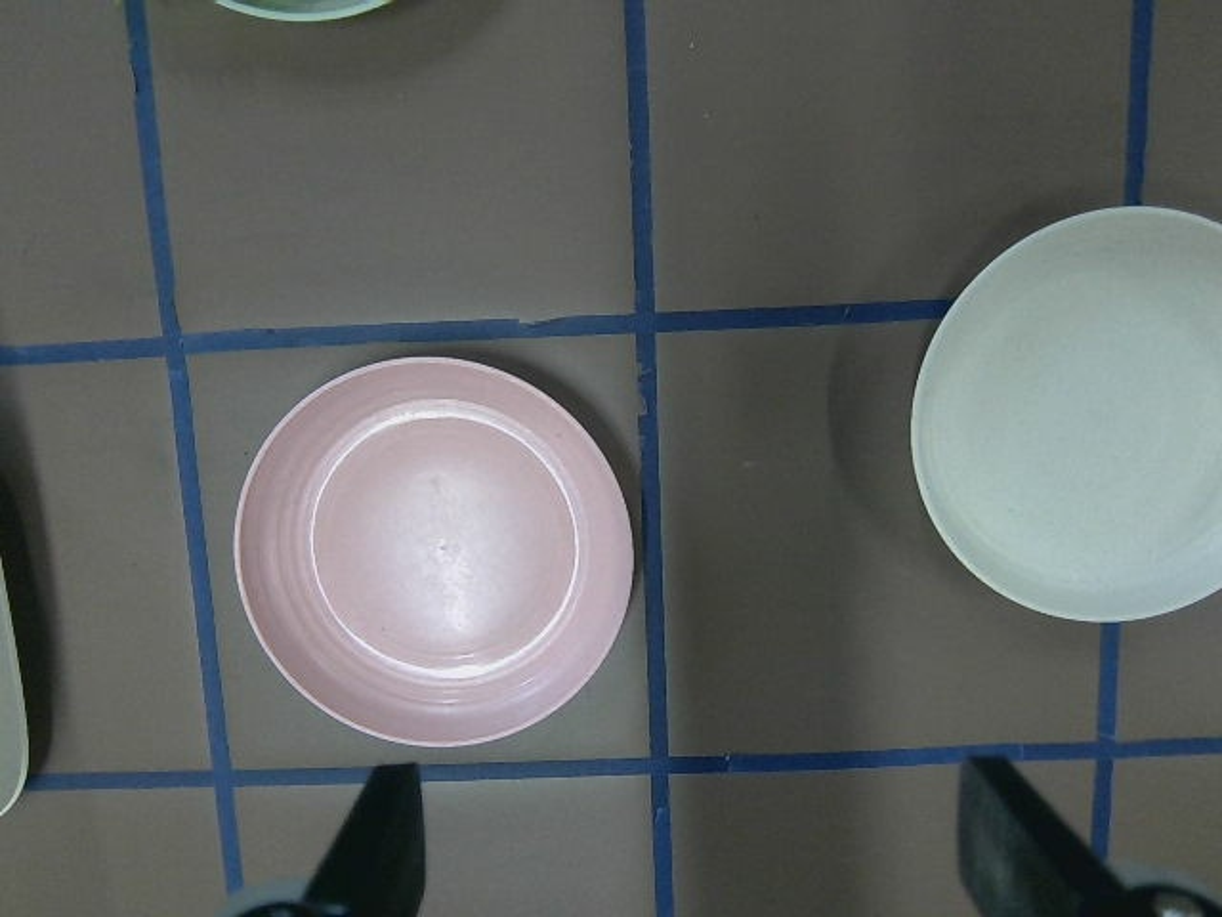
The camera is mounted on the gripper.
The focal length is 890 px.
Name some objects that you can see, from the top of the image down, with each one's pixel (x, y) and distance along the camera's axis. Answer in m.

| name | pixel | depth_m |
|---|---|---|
| white plate | [1066, 434] | 0.456 |
| pink plate | [430, 551] | 0.475 |
| white plate | [14, 738] | 0.485 |

